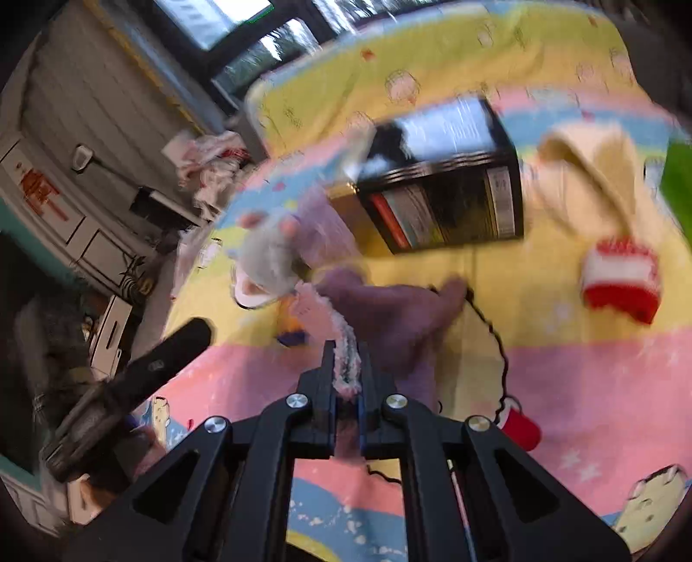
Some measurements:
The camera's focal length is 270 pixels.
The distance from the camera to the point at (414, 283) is 0.22 m.
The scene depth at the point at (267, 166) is 0.59 m.
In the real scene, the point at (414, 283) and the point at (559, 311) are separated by 0.12 m, point to point.
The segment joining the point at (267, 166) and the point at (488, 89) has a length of 0.53 m.
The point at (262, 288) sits 0.27 m from the camera.
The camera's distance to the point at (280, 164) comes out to 0.55 m.
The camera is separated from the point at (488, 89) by 0.35 m.
